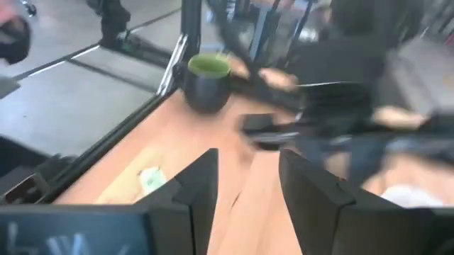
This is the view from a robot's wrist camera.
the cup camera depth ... 17.8 inches
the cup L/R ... Left
